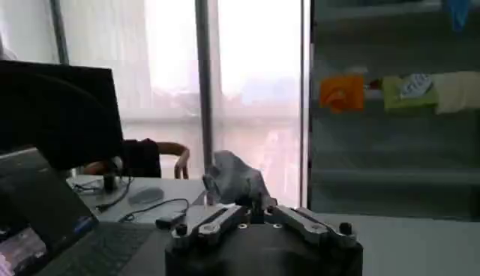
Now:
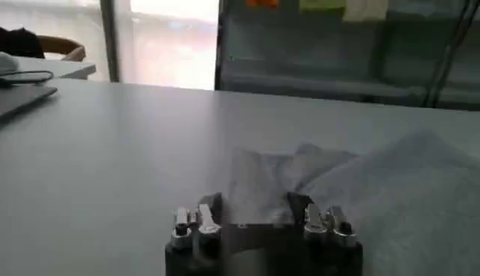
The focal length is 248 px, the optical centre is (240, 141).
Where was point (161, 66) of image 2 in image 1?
[249, 158]
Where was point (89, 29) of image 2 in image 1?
[193, 134]
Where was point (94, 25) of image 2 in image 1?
[196, 129]
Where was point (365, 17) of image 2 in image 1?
[463, 108]
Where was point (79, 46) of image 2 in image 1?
[186, 150]
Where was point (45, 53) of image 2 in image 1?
[160, 155]
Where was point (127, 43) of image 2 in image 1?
[221, 142]
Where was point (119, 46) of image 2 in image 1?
[214, 144]
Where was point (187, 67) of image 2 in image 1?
[273, 158]
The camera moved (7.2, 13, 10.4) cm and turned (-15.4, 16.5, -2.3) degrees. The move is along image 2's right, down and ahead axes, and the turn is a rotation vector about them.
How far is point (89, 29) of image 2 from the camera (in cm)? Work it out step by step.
Match in image 1: (193, 134)
Lens distortion: small
With the camera's turn undone = (193, 134) rotated by (15.4, -16.5, 2.3) degrees = (109, 56)
Disparity in y = 56 - 29 = 27 px
Pixels from centre = 56 - 141 = -85 px
Depth = (focal length * move down - pixels from centre * move ahead) / disparity = (248 * 13 - (-85) * 10.4) / 27 = (3224 - (-884)) / 27 = 4108 / 27 = 152.1 cm
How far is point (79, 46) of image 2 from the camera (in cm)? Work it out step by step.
Match in image 1: (186, 150)
Lens distortion: small
With the camera's turn undone = (186, 150) rotated by (15.4, -16.5, 2.3) degrees = (101, 75)
Disparity in y = 75 - 46 = 29 px
Pixels from centre = 75 - 141 = -66 px
Depth = (focal length * move down - pixels from centre * move ahead) / disparity = (248 * 13 - (-66) * 10.4) / 29 = (3224 - (-686.4)) / 29 = 3910.4 / 29 = 134.8 cm
